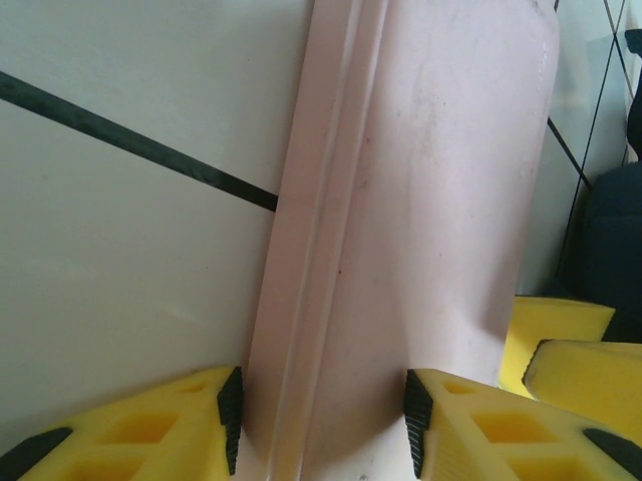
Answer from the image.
please estimate depth for the surface at (x=316, y=311)
1. 16.4 cm
2. 8.0 cm
2

Estimate the distance that separates the box @ (x=401, y=200) and the surface at (x=142, y=119).
1. 5.6 cm
2. 10.9 cm
1

depth of the box @ (x=401, y=200)
1. 8.9 cm
2. 4.1 cm
3. 0.9 cm
4. 1.9 cm
1

How far back from the lens is the surface at (x=305, y=19)?
1. 5.2 cm
2. 32.8 cm
3. 17.7 cm
4. 9.6 cm
4

is the surface at (x=169, y=335) closer than 3 cm to the camera
1. No
2. Yes
1

Estimate, in the real 3D scene, the distance from the surface at (x=172, y=263) to the surface at (x=169, y=335). Use cm.
1.6 cm.

